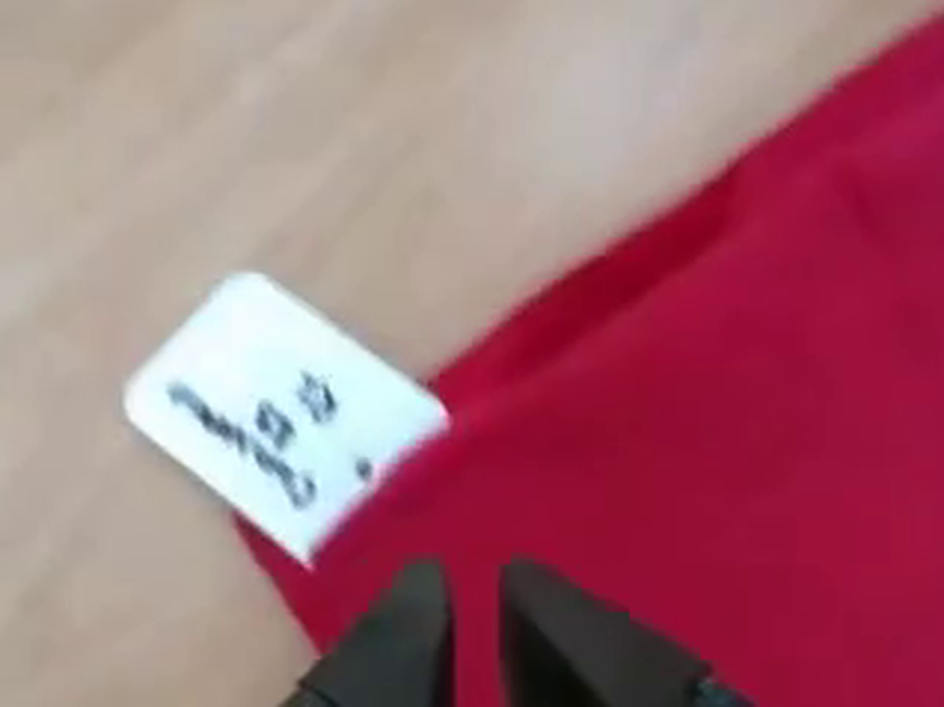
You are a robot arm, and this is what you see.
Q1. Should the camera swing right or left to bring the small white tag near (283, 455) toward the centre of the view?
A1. left

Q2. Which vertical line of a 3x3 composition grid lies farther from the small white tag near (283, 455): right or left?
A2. right

